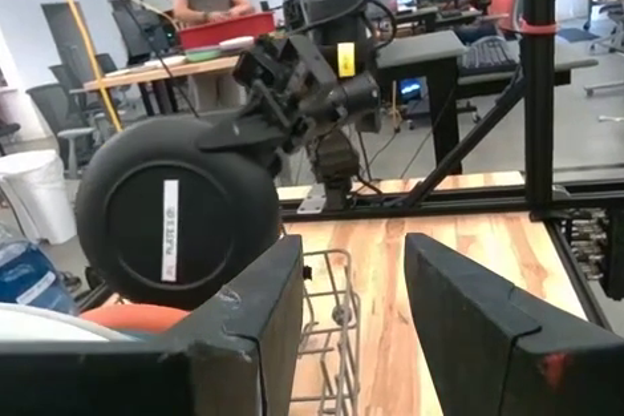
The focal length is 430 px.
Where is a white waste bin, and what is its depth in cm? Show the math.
Pixel: (25, 170)
Edges: (22, 151), (42, 238)
Apparent size = sqrt((42 - 22)^2 + (238 - 151)^2) = 89 px
Physical size: about 55.0 cm
Distance from the camera = focal length * physical size / apparent size = 430 * 55.0 / 89 = 265.7 cm
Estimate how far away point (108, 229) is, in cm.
39.3
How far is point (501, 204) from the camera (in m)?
0.787
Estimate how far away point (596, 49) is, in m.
4.749
